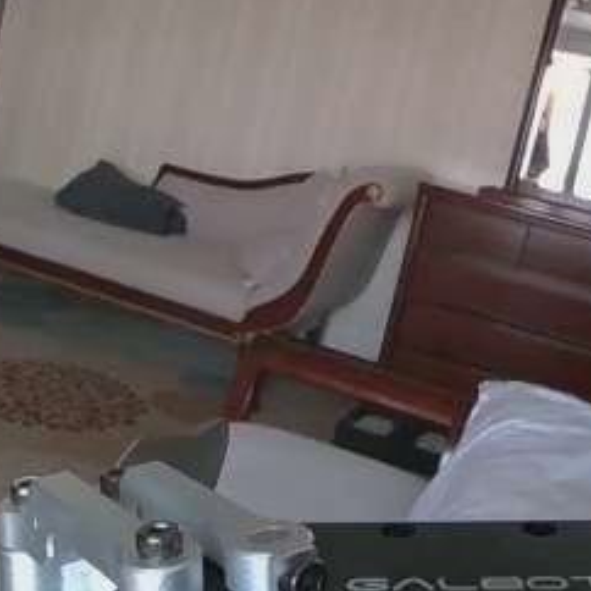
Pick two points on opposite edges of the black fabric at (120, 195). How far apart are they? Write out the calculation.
Physical span ≈ 44.8 cm
Edges: (68, 182), (182, 211)
Span in pixels = √((182 − 68)² + (211 − 182)²) = 118 px
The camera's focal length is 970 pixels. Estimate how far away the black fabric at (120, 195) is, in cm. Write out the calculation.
Distance from the camera = focal length × physical span / span in pixels = 970 × 44.8 / 118 = 368.3 cm
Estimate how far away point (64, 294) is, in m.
3.889
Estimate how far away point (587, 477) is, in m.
1.433
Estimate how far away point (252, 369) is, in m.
1.901
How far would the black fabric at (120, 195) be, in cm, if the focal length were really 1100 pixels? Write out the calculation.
Distance from the camera = focal length × physical span / span in pixels = 1100 × 44.8 / 118 = 417.6 cm
